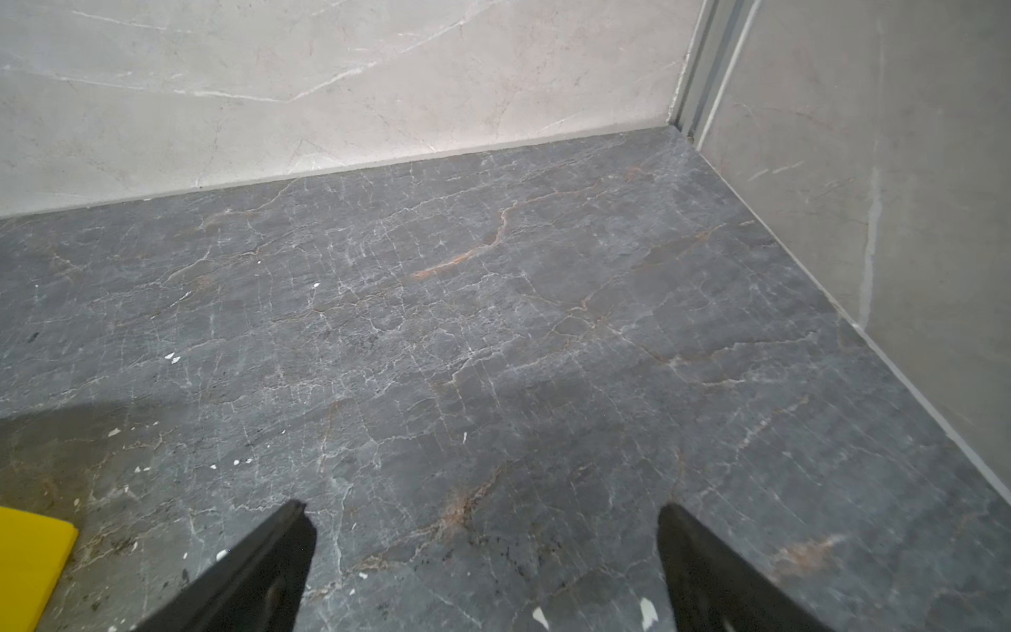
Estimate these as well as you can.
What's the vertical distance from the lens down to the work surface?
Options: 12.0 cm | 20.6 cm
20.6 cm
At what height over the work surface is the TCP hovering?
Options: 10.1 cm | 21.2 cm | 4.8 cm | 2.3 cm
10.1 cm
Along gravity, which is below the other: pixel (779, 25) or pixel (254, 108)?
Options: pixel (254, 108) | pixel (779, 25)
pixel (254, 108)
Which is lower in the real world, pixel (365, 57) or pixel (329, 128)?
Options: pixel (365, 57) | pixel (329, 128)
pixel (329, 128)
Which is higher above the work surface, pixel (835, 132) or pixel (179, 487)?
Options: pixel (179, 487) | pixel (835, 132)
pixel (835, 132)
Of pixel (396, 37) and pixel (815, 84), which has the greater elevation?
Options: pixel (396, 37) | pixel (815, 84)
pixel (396, 37)
